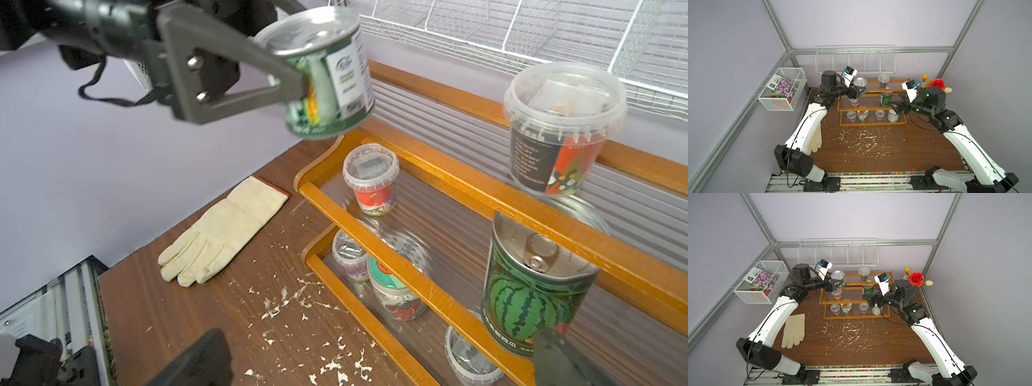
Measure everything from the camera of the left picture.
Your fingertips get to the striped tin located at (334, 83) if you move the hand 2.9 cm to the left, 4.3 cm up and 13.9 cm forward.
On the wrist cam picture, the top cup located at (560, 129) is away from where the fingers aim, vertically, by 2.4 cm up.
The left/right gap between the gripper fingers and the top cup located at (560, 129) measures 10.6 cm to the right.
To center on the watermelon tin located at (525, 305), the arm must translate right.
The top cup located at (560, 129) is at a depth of 18.7 cm.
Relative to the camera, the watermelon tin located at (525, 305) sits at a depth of 23.0 cm.
